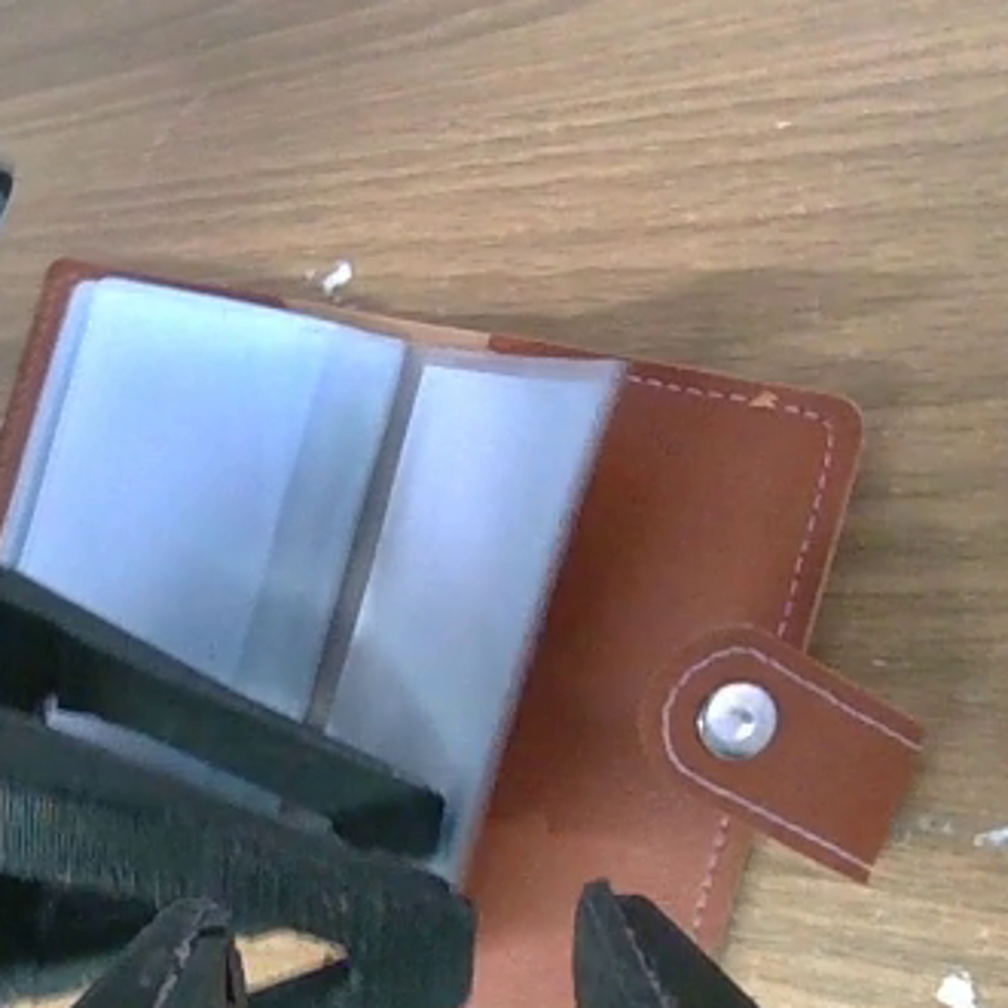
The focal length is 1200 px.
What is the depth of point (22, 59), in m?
0.256
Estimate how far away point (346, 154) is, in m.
0.213
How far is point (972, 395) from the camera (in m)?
0.159
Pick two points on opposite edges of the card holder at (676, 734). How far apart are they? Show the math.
True span ≈ 5.6 cm
Edges: (523, 691), (898, 800)
Span in pixels = √((898 − 523)² + (800 − 691)²) = 391 px
